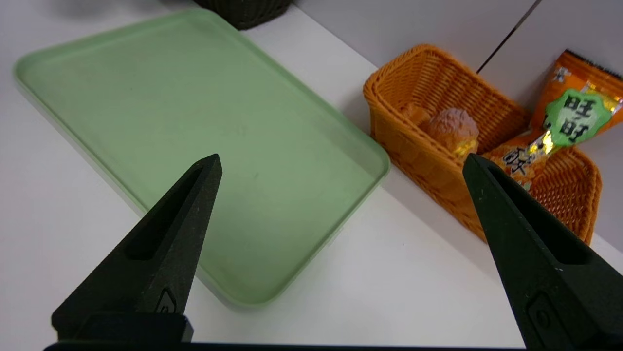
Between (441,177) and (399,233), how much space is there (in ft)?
0.27

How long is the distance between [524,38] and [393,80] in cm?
16.4

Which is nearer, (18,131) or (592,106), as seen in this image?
(18,131)

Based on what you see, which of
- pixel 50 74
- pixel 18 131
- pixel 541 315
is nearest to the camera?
pixel 541 315

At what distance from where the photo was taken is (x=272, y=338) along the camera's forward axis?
0.27 meters

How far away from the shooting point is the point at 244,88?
1.388ft

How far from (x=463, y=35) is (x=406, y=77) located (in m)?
0.09

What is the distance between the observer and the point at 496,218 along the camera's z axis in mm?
97

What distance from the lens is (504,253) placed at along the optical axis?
0.299 ft

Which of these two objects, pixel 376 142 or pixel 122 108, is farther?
pixel 376 142

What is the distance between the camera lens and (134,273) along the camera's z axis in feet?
0.22

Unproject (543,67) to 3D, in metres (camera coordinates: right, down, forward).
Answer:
(0.290, -0.139, 0.395)

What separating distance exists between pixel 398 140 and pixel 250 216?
0.20m

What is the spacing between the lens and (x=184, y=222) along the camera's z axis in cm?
8.4

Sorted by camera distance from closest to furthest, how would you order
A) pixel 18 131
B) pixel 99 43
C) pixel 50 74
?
pixel 18 131, pixel 50 74, pixel 99 43

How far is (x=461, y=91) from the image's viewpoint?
463mm

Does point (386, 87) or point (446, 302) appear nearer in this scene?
point (446, 302)

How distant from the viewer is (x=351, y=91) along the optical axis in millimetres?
487

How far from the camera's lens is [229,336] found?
0.866 ft

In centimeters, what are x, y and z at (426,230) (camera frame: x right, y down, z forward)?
(13.6, 6.4, 38.4)

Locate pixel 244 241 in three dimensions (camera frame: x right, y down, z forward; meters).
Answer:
(-0.069, 0.063, 0.311)

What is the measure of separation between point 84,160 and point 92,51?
162mm

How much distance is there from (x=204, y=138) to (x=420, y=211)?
27.7 cm
